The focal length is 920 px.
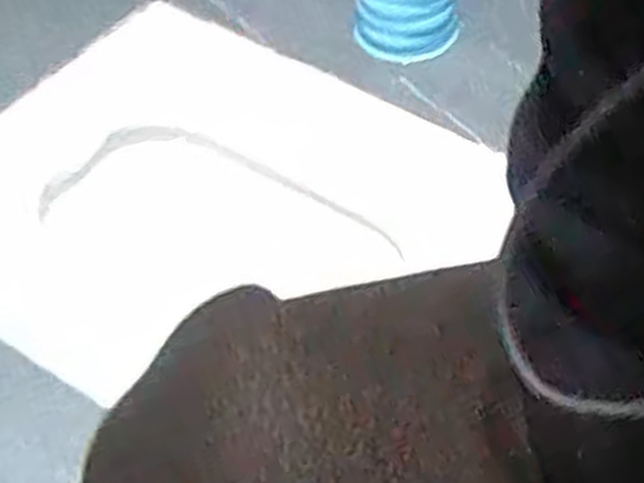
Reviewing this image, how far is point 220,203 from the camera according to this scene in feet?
3.658

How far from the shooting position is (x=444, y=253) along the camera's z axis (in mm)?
1146

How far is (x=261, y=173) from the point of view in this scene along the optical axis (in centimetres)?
111.3

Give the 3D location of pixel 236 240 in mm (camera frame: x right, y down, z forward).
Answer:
(-99, -4, 1127)

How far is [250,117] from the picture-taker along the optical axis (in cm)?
109.7

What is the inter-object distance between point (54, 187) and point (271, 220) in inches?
9.63

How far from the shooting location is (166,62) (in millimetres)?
1104

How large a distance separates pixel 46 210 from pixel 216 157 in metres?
0.193

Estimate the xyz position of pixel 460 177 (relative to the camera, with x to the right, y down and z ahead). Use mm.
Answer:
(173, -81, 1125)

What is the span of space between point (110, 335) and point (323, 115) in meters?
0.350

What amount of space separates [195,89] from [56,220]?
21.2 cm

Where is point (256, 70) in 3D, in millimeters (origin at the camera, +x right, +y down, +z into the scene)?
(-77, -208, 1110)

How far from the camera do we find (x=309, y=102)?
3.574ft

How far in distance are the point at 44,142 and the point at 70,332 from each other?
0.213 metres

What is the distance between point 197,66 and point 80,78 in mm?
131

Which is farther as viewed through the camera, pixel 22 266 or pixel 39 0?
pixel 39 0

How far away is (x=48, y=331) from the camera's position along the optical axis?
1070mm

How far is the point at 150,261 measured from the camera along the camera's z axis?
1.108m

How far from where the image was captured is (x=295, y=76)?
1.093 m

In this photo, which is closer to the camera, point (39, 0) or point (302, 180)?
point (302, 180)
